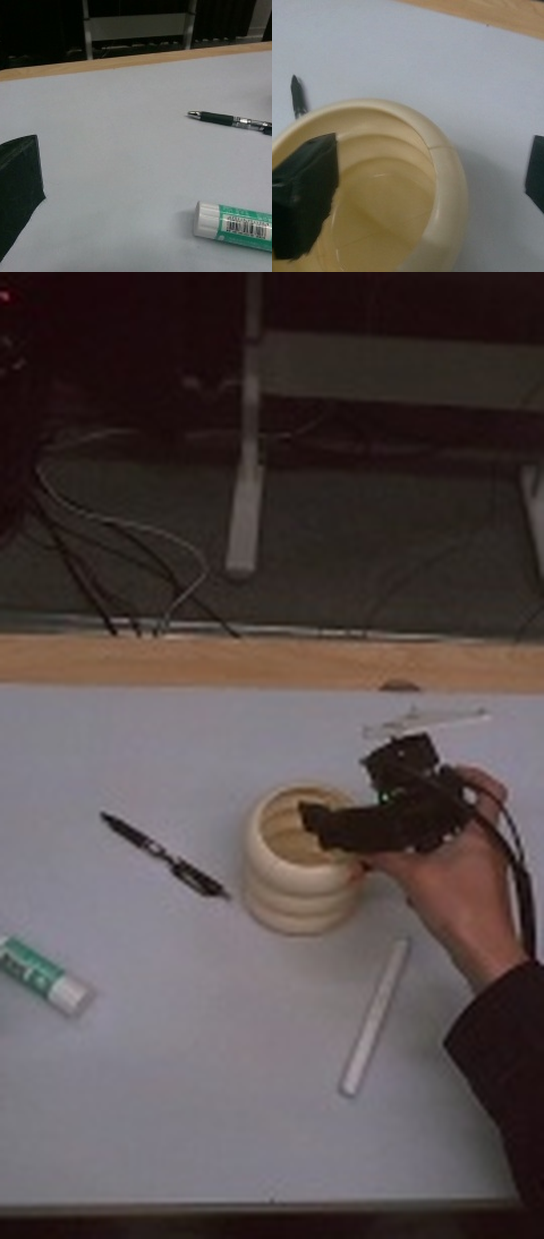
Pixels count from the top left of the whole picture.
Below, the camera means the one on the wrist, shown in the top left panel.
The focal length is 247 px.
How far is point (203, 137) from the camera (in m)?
0.279
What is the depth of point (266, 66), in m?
0.450
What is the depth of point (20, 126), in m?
0.287
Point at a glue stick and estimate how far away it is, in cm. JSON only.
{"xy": [257, 230], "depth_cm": 16.6}
